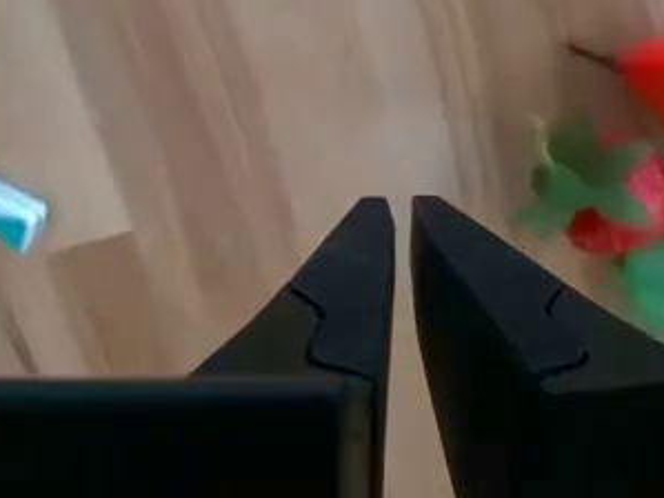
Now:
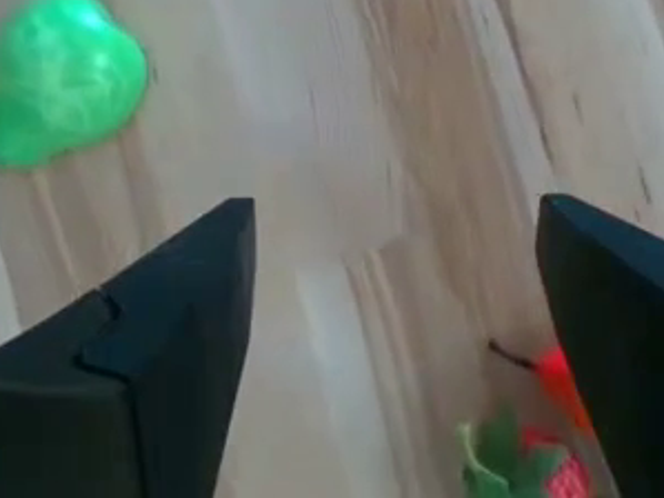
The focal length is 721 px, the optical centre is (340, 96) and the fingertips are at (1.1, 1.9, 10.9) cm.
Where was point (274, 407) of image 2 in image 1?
[330, 120]
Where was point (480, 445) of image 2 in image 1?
[553, 143]
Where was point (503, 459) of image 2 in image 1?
[578, 158]
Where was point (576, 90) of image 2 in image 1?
out of view
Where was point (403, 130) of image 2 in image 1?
out of view
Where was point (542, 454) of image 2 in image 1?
[623, 151]
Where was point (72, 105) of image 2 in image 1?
out of view
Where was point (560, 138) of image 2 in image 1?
out of view
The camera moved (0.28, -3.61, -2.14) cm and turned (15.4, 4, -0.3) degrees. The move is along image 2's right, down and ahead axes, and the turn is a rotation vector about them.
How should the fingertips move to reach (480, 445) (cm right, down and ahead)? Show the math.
In image 1: (553, 143)
Lens distortion: small
Corrected for the turn = (553, 143) rotated by (-15.4, -4, 0.3) degrees = (508, 344)
Shift in y = 344 − 445 = -101 px
Pixels from centre = 344 − 96 = 248 px
Depth = (focal length × move down − pixels from centre × move ahead) ÷ shift = (721 × (-3.61) − 248 × (-2.14)) ÷ (-101) = (-2602.81 − (-530.72)) ÷ (-101) = -2072.09 ÷ (-101) = 20.5 cm
Right of the camera = (x − centre x) × depth ÷ focal length = (480 − 340) × 20.5 ÷ 721 = 4.0 cm
Down from the camera = (y − centre y) × depth ÷ focal length = (445 − 96) × 20.5 ÷ 721 = 9.9 cm
From the fingertips = (right, down, depth) − fingertips = (4.0, 9.9, 20.5) − (1.1, 1.9, 10.9) = (2.9, 8.0, 9.6) cm
If I closed now, would that point be between the fingertips? no
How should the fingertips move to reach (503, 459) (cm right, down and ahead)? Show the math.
In image 1: (578, 158)
Lens distortion: small
Corrected for the turn = (578, 158) rotated by (-15.4, -4, 0.3) degrees = (535, 361)
Shift in y = 361 − 459 = -98 px
Pixels from centre = 361 − 96 = 265 px
Depth = (focal length × move down − pixels from centre × move ahead) ÷ shift = (721 × (-3.61) − 265 × (-2.14)) ÷ (-98) = (-2602.81 − (-567.1)) ÷ (-98) = -2035.71 ÷ (-98) = 20.8 cm
Right of the camera = (x − centre x) × depth ÷ focal length = (503 − 340) × 20.8 ÷ 721 = 4.7 cm
Down from the camera = (y − centre y) × depth ÷ focal length = (459 − 96) × 20.8 ÷ 721 = 10.5 cm
From the fingertips = (right, down, depth) − fingertips = (4.7, 10.5, 20.8) − (1.1, 1.9, 10.9) = (3.6, 8.6, 9.9) cm
If I closed now, would that point be between the fingertips? no
